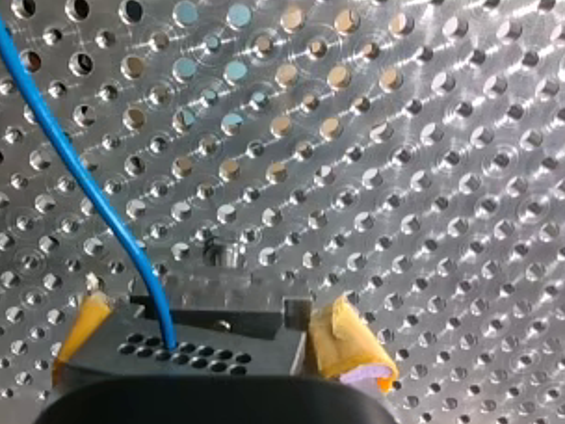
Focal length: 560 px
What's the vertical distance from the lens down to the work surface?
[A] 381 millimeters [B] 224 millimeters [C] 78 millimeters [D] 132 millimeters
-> [B] 224 millimeters
